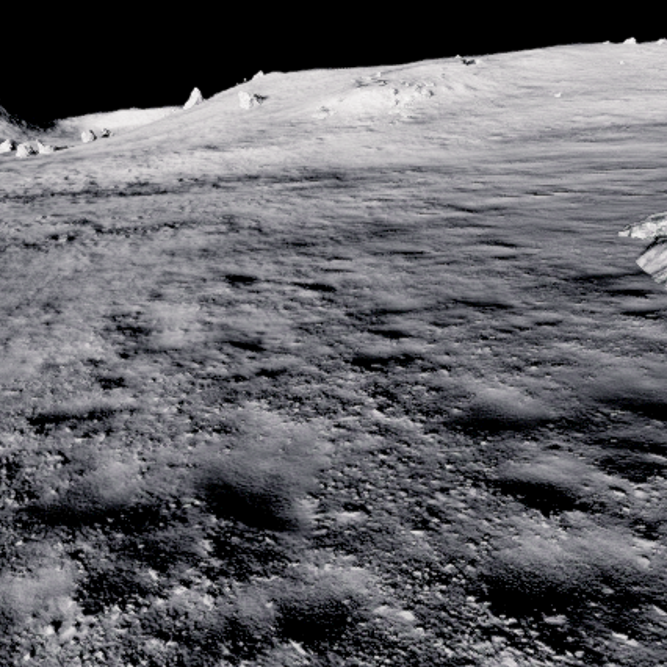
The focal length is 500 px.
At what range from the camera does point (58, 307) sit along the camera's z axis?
11029 mm

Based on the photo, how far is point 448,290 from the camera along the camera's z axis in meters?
9.46

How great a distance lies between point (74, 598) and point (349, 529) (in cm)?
199

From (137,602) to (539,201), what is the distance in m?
17.0

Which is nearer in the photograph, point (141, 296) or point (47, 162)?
point (141, 296)

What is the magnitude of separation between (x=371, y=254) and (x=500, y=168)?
53.4 feet

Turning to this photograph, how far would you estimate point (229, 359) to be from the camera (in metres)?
7.50

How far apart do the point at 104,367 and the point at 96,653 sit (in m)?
5.42

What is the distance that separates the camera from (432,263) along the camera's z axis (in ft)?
36.9

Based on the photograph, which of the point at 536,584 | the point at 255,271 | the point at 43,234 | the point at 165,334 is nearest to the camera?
the point at 536,584

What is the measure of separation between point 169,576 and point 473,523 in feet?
7.33

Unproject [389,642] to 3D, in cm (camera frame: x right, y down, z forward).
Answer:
(32, 178, 278)

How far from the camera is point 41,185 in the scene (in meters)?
40.8

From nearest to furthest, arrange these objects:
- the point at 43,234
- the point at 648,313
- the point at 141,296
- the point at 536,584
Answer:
the point at 536,584, the point at 648,313, the point at 141,296, the point at 43,234

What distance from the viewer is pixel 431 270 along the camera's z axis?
10.8 metres

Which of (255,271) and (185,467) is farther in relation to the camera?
(255,271)

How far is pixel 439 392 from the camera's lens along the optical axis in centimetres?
576

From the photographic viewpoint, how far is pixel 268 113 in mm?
63949

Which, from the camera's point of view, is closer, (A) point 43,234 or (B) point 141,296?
(B) point 141,296

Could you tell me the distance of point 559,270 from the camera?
9894mm

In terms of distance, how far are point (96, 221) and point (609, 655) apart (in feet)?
77.2

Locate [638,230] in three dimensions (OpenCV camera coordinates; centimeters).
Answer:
(711, -237, 1165)

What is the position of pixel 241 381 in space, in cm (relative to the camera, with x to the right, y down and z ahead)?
(-122, 65, 670)
